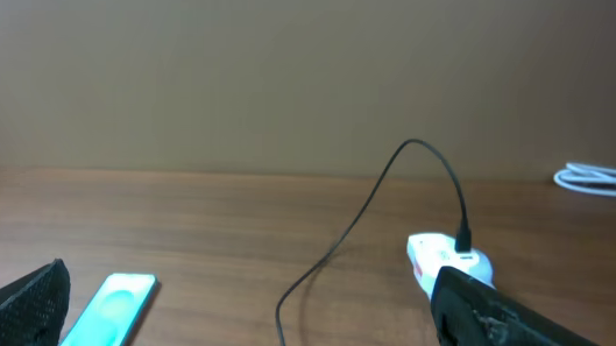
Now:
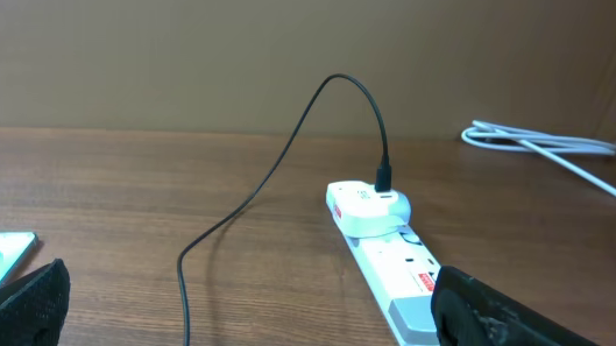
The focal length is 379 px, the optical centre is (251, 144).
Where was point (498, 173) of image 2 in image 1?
[599, 223]
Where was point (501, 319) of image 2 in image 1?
on the gripper
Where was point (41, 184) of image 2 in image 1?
[154, 228]
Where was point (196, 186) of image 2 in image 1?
[284, 233]
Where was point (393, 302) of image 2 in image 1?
out of view
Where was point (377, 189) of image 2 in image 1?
[457, 249]
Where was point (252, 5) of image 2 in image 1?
[330, 62]
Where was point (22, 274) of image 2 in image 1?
[148, 314]
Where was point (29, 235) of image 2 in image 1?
[151, 278]
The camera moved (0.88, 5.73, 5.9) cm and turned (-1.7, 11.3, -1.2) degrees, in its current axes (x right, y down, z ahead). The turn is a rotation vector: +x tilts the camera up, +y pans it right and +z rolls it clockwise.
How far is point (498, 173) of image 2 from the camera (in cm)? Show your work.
Match in image 1: (599, 223)
Lens distortion: small
Corrected for the turn = (599, 223) rotated by (1.7, -11.3, 1.2) degrees = (478, 207)
Shift in y = 207 − 173 = 34 px
Pixels from centre = 207 − 144 = 63 px
Depth = (focal length × move down − pixels from centre × move ahead) ÷ shift = (379 × 5.73 − 63 × 5.9) ÷ 34 = (2171.67 − 371.7) ÷ 34 = 1799.97 ÷ 34 = 52.9 cm
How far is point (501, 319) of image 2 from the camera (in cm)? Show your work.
Match in image 1: it moves with the camera, so can't triangulate
Depth by eye ≈ 7.0 cm
